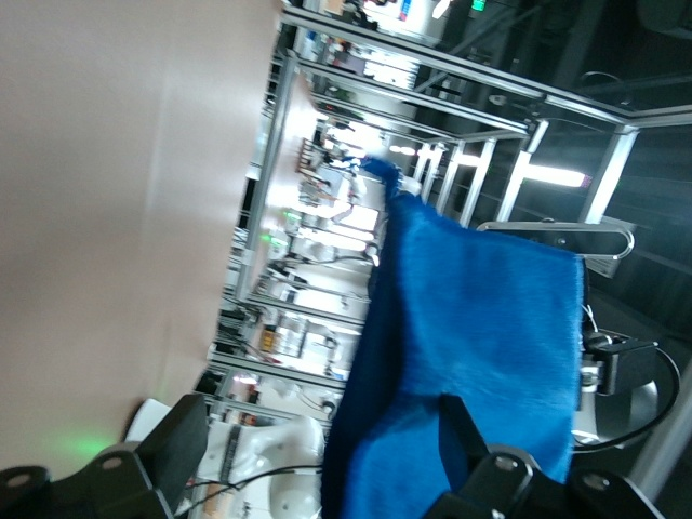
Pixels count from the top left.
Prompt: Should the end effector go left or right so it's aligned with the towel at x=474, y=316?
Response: right

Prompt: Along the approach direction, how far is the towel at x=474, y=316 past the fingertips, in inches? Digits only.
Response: 0.6

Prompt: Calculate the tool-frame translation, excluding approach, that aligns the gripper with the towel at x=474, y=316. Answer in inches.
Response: right 2.5 / up 1.5

